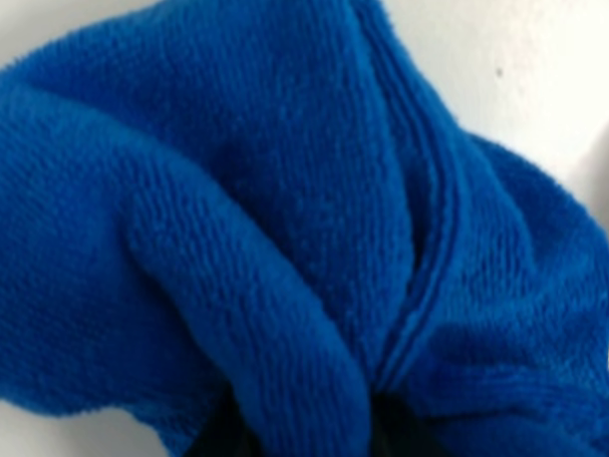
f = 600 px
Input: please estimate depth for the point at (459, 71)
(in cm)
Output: 11.9 cm
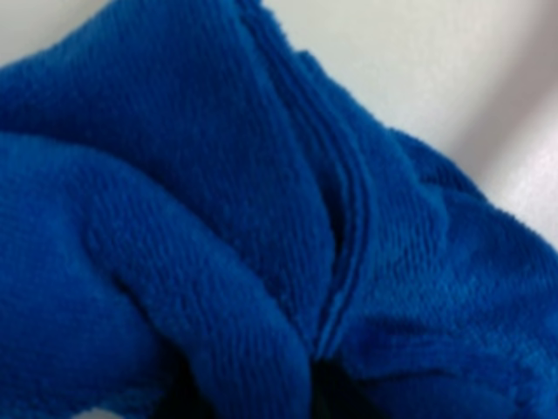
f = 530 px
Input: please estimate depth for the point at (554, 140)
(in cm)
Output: 13.5 cm
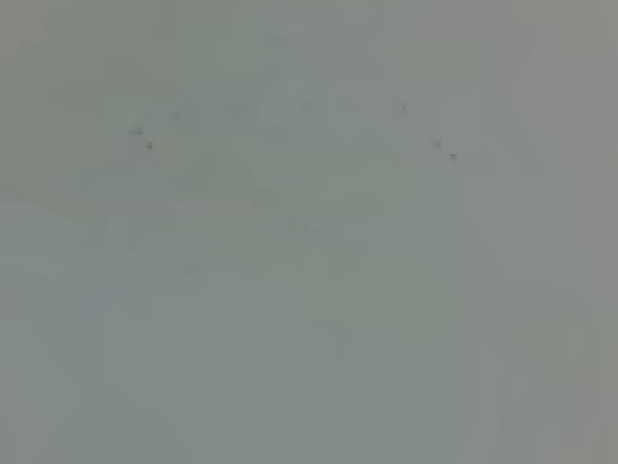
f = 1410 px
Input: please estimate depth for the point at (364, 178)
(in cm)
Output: 43.6 cm
